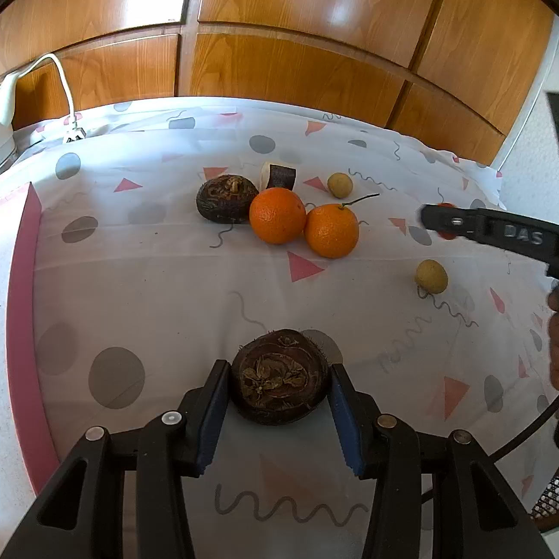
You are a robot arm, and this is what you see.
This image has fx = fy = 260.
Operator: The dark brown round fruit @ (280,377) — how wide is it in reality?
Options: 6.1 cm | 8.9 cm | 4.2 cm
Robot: 4.2 cm
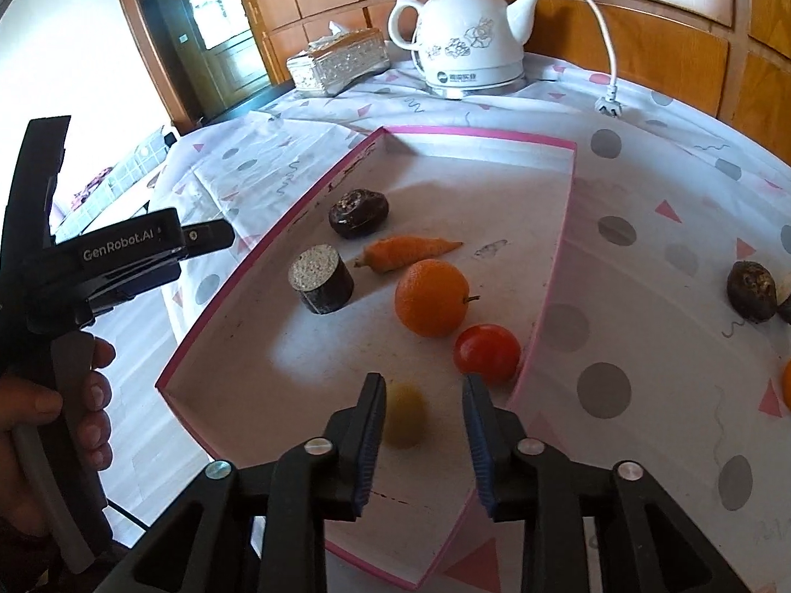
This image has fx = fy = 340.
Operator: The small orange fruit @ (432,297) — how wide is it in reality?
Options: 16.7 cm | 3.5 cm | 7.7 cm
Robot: 3.5 cm
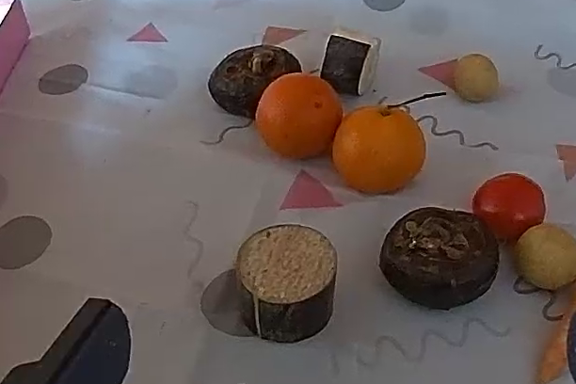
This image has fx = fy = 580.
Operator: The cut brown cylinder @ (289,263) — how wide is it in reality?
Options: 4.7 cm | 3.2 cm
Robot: 3.2 cm
